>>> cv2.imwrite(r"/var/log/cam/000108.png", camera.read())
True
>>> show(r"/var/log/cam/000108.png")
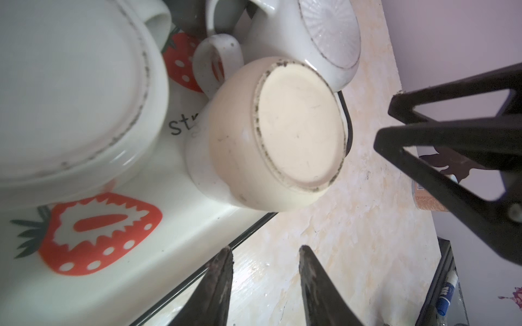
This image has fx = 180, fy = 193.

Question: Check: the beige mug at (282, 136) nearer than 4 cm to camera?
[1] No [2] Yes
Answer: [1] No

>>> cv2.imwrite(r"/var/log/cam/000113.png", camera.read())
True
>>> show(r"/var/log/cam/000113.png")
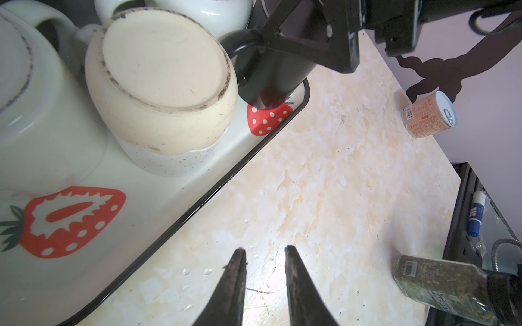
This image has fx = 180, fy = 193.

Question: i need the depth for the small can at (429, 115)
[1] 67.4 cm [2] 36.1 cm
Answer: [2] 36.1 cm

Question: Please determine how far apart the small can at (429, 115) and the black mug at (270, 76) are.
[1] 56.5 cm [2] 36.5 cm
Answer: [2] 36.5 cm

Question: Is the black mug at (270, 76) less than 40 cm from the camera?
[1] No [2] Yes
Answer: [2] Yes

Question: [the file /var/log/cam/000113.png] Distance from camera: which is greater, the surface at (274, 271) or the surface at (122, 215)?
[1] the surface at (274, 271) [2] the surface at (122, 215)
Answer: [1] the surface at (274, 271)

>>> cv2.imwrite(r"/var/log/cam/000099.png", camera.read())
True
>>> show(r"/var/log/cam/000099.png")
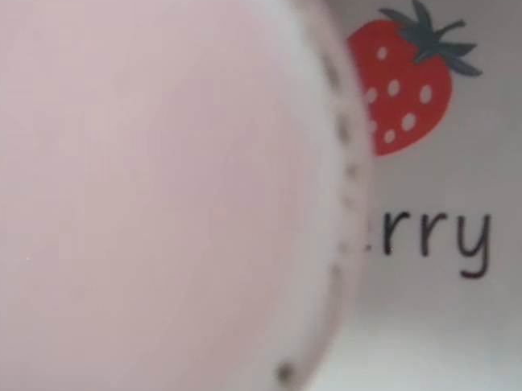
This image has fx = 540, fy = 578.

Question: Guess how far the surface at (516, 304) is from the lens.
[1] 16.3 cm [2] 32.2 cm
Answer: [1] 16.3 cm

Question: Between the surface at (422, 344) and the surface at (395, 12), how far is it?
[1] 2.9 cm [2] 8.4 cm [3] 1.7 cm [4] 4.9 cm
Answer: [2] 8.4 cm

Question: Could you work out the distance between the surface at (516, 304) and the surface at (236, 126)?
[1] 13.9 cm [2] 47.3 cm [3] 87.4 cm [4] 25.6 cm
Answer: [1] 13.9 cm

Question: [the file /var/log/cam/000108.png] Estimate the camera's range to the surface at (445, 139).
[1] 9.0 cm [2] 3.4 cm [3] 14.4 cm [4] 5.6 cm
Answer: [1] 9.0 cm

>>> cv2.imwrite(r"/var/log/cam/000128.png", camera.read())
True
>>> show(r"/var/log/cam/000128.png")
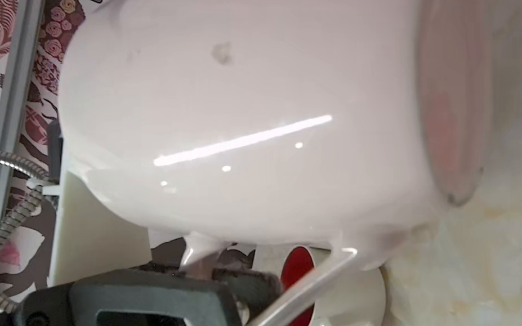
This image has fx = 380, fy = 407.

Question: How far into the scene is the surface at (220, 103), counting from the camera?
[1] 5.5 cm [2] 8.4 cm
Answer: [2] 8.4 cm

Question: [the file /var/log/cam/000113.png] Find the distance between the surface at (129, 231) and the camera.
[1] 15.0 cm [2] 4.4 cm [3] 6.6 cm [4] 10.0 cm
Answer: [1] 15.0 cm

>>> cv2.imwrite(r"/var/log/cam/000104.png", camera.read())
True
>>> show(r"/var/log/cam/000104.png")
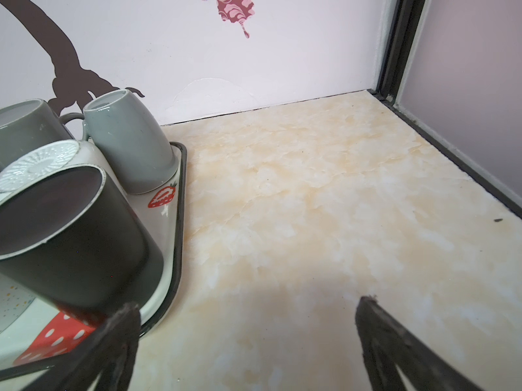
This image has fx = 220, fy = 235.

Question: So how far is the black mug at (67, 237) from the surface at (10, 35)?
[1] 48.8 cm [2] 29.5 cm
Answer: [1] 48.8 cm

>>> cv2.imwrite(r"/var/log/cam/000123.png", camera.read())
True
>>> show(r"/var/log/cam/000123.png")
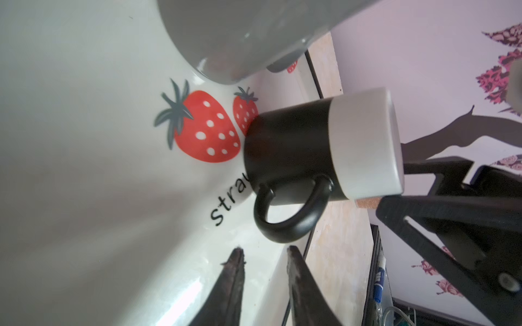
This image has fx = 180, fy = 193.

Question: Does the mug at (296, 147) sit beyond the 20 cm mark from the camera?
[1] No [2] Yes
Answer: [1] No

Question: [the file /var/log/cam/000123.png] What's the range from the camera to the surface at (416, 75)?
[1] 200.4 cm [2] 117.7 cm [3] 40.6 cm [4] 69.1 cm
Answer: [3] 40.6 cm

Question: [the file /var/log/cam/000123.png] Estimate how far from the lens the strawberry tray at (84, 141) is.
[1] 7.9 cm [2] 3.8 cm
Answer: [1] 7.9 cm

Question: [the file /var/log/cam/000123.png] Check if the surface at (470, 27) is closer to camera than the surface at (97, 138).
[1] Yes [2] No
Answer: [2] No

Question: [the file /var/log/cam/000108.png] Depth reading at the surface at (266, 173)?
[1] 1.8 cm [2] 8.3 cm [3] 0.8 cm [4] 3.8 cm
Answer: [2] 8.3 cm

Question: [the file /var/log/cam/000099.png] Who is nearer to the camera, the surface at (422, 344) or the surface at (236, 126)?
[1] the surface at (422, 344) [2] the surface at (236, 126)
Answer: [2] the surface at (236, 126)

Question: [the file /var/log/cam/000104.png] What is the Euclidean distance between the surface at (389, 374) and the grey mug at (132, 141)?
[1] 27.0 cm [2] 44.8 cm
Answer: [1] 27.0 cm

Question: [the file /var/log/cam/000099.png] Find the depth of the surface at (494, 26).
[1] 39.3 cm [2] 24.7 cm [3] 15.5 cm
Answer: [3] 15.5 cm

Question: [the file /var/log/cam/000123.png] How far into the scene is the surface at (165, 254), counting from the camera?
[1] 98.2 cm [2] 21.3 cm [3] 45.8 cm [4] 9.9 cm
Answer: [4] 9.9 cm

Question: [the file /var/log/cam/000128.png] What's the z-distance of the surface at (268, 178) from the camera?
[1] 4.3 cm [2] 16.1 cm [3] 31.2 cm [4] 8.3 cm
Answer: [4] 8.3 cm

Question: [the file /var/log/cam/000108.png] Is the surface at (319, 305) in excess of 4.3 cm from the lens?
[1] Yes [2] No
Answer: [1] Yes

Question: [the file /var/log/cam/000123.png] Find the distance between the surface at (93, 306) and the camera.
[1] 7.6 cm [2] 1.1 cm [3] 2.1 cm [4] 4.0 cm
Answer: [1] 7.6 cm

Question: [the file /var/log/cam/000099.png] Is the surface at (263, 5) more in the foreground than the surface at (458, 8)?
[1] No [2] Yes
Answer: [2] Yes

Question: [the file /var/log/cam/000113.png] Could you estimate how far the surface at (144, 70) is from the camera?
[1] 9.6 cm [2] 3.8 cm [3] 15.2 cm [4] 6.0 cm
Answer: [1] 9.6 cm

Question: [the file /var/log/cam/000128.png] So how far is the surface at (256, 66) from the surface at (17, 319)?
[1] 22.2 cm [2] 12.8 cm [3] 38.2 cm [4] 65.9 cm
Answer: [2] 12.8 cm

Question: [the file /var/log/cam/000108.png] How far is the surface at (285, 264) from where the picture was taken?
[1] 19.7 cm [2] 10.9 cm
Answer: [1] 19.7 cm

